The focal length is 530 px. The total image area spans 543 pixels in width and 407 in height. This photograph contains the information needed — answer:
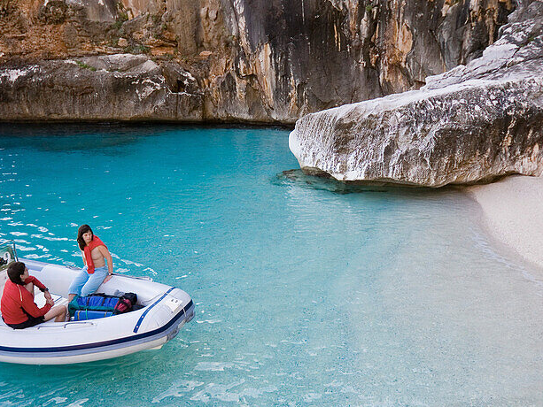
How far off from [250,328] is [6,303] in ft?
9.07

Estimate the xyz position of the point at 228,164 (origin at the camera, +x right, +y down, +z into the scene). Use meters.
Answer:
(-1.37, -1.22, 16.95)

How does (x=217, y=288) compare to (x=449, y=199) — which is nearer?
(x=217, y=288)

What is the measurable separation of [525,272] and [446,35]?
13.7 metres

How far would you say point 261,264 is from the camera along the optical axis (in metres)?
8.51

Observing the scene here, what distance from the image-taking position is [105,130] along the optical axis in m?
24.1

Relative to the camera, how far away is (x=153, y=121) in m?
26.1

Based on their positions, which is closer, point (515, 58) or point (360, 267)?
point (360, 267)

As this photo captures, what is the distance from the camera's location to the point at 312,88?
23.5 m

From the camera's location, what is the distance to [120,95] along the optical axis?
83.2ft

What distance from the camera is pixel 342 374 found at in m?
5.58

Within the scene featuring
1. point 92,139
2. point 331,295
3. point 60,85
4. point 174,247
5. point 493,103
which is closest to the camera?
point 331,295

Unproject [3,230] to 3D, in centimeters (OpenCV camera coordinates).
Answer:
(-535, 55, 1055)

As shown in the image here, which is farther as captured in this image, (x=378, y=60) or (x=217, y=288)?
(x=378, y=60)

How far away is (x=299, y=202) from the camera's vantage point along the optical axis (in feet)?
40.0

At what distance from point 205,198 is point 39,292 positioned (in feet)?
20.4

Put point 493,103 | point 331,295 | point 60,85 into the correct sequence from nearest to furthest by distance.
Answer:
point 331,295 → point 493,103 → point 60,85

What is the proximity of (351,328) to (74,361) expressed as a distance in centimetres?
323

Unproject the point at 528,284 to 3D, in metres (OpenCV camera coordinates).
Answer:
(3.66, 1.16, 7.59)

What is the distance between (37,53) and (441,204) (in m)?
22.8

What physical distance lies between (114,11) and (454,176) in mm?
19621

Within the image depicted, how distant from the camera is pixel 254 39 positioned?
77.7 ft

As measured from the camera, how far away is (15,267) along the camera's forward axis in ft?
18.2
